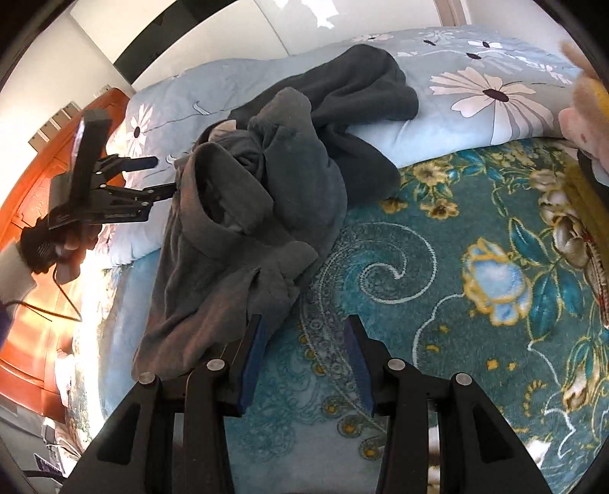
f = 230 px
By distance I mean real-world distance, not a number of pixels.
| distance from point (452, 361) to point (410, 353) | 4cm |
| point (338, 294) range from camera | 25cm |
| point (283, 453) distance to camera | 18cm |
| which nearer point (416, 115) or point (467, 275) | Point (467, 275) |
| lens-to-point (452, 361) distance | 17cm |
